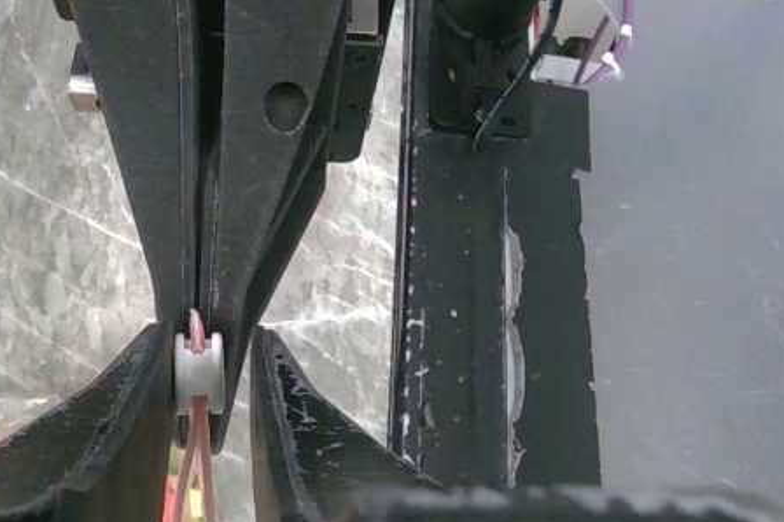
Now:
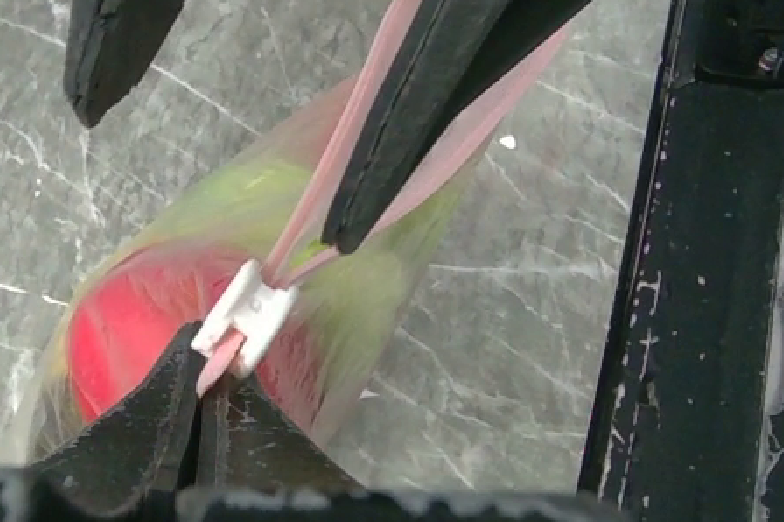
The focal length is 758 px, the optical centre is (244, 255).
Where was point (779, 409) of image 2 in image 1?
[517, 416]
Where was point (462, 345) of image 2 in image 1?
hidden
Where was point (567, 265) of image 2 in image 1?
[351, 311]
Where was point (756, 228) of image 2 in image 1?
[487, 263]
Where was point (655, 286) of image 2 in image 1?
[420, 322]
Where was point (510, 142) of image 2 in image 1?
hidden
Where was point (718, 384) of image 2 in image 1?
[474, 401]
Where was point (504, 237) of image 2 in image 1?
[296, 290]
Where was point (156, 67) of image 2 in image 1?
out of view
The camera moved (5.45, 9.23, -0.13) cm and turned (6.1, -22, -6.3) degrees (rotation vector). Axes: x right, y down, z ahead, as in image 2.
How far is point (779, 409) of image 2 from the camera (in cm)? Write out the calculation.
Match in image 1: (517, 416)
Lens distortion: small
With the camera's turn undone = (517, 416) rotated by (-6.1, 22, 6.3) degrees = (908, 616)
Parallax in y = 616 - 409 = 207 px
Pixels from centre = 616 - 255 = 361 px
Depth = (focal length × move down - pixels from centre × move ahead) / parallax = (758 × 9.23 - 361 × (-0.13)) / 207 = (6996.34 - (-46.93)) / 207 = 7043.27 / 207 = 34.0 cm
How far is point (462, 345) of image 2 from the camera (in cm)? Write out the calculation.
Match in image 1: hidden, so can't triangulate
Estimated depth ≈ 39.6 cm
